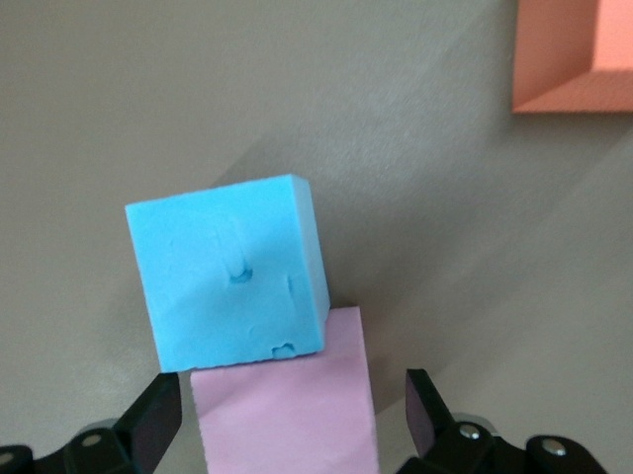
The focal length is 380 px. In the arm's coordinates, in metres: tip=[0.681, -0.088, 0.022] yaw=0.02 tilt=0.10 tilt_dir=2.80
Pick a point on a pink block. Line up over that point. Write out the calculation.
Pink block: at (293, 415)
Going straight down, the gripper lands at: (293, 377)
Offset right in the image ≈ 0.004 m
Offset up in the image ≈ -0.001 m
Image right, in the arm's axes = (cos(yaw), sin(yaw)) = (cos(0.02), sin(0.02)) = (1.000, 0.020)
Image up, in the arm's axes = (-sin(yaw), cos(yaw)) = (-0.020, 1.000)
Move = offset right · image right + offset up · image up = 0.004 · (1.000, 0.020) + (-0.001) · (-0.020, 1.000) = (0.004, -0.001) m
New position = tip + move = (0.681, -0.088) + (0.004, -0.001) = (0.685, -0.089) m
Distance to move = √(0.004² + (-0.001)²) = 0.004 m
Lined up already (within 0.02 m)? 0.004 < 0.02, so yes
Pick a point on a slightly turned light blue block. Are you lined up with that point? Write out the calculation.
Slightly turned light blue block: at (229, 261)
Going straight down, the gripper lands at: (293, 377)
Offset right in the image ≈ -0.017 m
Offset up in the image ≈ 0.054 m
Image right, in the arm's axes = (cos(yaw), sin(yaw)) = (cos(0.02), sin(0.02)) = (1.000, 0.020)
Image up, in the arm's axes = (-sin(yaw), cos(yaw)) = (-0.020, 1.000)
Move = offset right · image right + offset up · image up = -0.017 · (1.000, 0.020) + 0.054 · (-0.020, 1.000) = (-0.018, 0.054) m
New position = tip + move = (0.681, -0.088) + (-0.018, 0.054) = (0.663, -0.034) m
Distance to move = √((-0.018)² + 0.054²) = 0.057 m
Lined up (within 0.02 m)? 0.057 ≥ 0.02, so no
